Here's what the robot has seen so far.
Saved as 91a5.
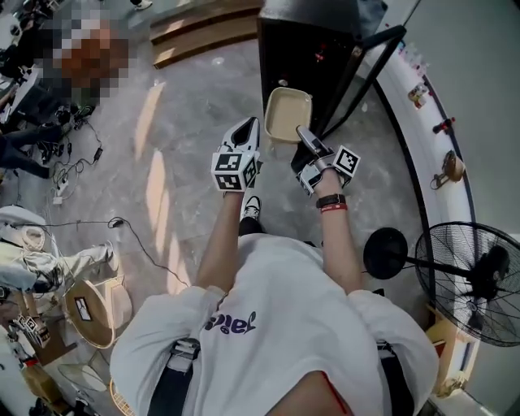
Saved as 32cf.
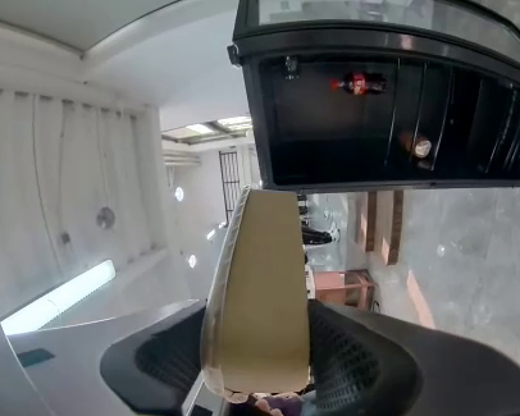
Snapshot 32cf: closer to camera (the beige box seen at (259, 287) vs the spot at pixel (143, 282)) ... The beige box seen at (259, 287).
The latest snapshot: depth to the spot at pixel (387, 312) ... 1.92 meters.
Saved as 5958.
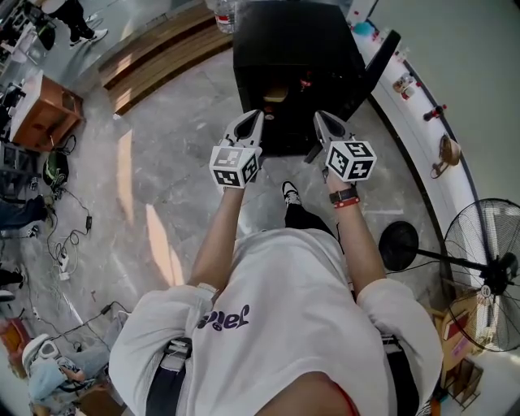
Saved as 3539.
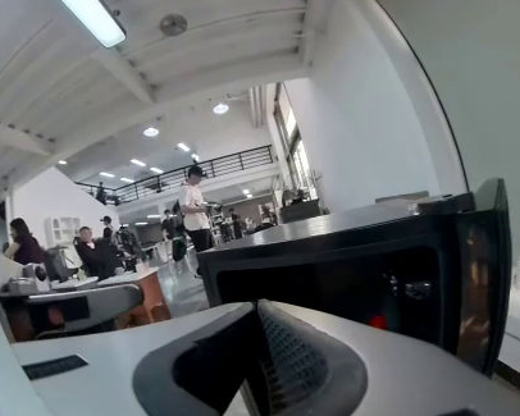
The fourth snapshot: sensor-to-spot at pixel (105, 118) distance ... 2.34 meters.
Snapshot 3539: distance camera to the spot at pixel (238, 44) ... 2.11 meters.
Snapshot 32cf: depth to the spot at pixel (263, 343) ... 0.08 meters.
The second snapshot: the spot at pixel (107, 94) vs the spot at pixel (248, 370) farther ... The spot at pixel (107, 94).
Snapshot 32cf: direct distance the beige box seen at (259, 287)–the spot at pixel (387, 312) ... 2.65 meters.
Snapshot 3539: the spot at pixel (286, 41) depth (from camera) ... 2.24 meters.
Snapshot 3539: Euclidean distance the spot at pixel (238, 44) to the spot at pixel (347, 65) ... 1.45 meters.
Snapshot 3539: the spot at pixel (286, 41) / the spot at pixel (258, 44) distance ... 0.42 meters.
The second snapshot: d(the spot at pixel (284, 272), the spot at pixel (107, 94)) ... 3.10 meters.
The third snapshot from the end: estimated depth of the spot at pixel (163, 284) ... 3.08 meters.
